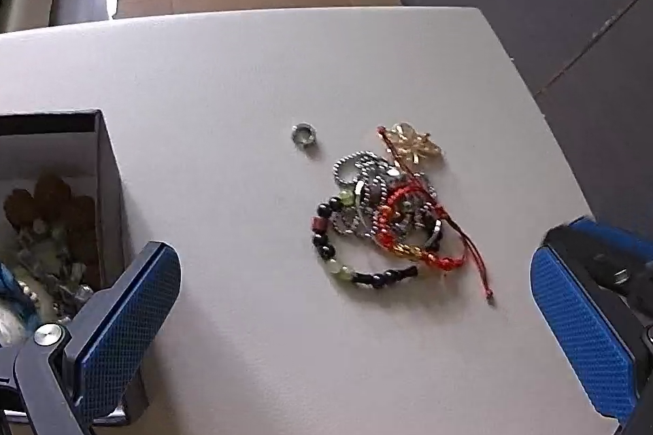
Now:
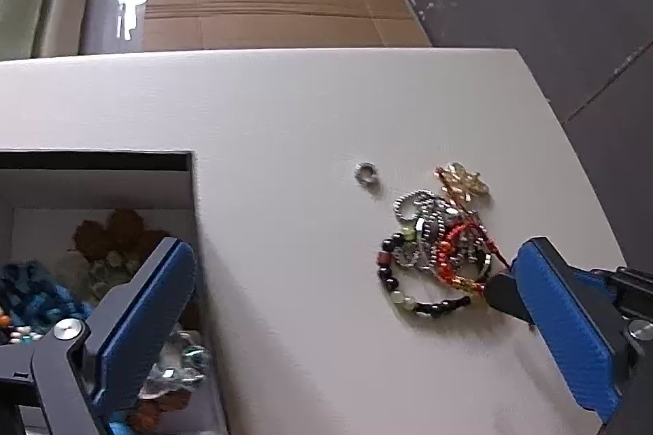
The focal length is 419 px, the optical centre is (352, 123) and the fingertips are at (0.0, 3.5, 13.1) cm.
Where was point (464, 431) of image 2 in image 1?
[412, 412]
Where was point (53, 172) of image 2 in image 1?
out of view
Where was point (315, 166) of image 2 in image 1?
[250, 129]
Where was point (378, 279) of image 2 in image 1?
[314, 247]
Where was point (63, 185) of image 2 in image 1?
out of view
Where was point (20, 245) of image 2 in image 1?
out of view
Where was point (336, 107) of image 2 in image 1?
[275, 67]
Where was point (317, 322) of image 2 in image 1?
[246, 292]
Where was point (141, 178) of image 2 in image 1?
[59, 141]
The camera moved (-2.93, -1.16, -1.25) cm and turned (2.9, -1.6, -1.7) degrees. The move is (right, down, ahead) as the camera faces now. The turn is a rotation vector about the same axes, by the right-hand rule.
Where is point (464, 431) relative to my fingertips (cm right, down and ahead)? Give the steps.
Same point in image 1: (412, 412)
Lens distortion: too large to triangulate
Depth by eye: about 17.5 cm
Right of the camera: about 6.0 cm
Down from the camera: about 16.6 cm
Offset = (right, down, depth) - fingertips = (6.0, 16.6, 17.5) - (0.0, 3.5, 13.1) = (6.0, 13.1, 4.4) cm
Would the fingertips close on that exact spot? no
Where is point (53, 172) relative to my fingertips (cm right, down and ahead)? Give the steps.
Same point in image 1: out of view, so can't triangulate
Depth by eye: about 14.1 cm
Right of the camera: about -12.4 cm
Down from the camera: about 2.1 cm
Offset = (right, down, depth) - fingertips = (-12.4, 2.1, 14.1) - (0.0, 3.5, 13.1) = (-12.4, -1.4, 1.0) cm
Would the fingertips close on that exact spot? no
